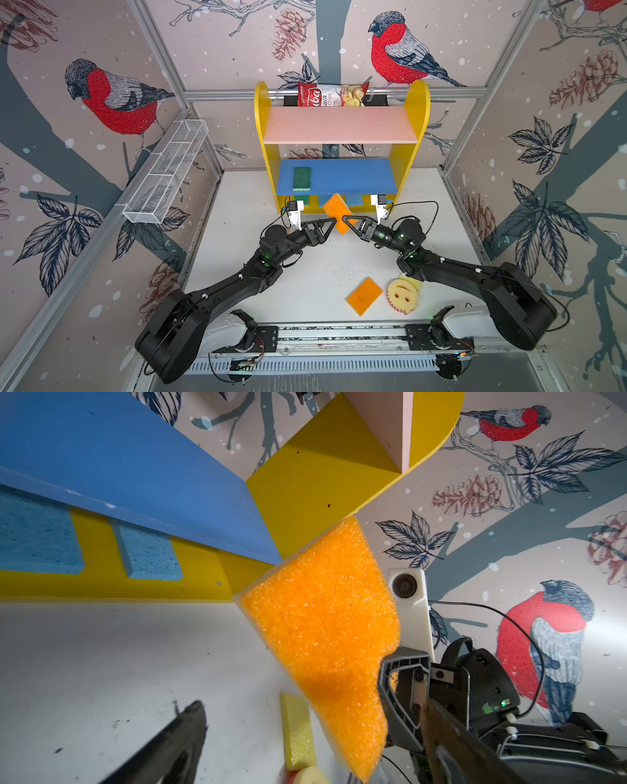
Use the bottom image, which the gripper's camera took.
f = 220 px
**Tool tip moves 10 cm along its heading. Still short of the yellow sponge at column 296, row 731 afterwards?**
Yes.

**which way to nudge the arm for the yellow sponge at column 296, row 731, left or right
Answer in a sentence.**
The yellow sponge at column 296, row 731 is positioned to the gripper's left.

